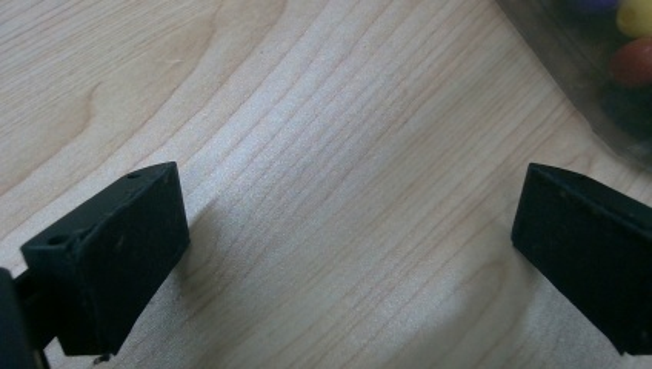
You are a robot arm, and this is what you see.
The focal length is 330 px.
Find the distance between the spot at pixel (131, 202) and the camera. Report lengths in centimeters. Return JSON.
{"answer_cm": 6.6}

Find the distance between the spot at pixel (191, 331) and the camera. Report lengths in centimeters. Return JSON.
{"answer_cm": 8.7}

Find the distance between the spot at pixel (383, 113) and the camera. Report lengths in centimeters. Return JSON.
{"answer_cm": 11.3}

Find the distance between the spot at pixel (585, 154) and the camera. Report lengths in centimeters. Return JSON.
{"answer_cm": 10.7}

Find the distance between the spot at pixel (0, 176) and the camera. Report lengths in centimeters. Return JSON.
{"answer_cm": 10.3}

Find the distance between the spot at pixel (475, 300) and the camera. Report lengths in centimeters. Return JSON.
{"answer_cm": 9.1}

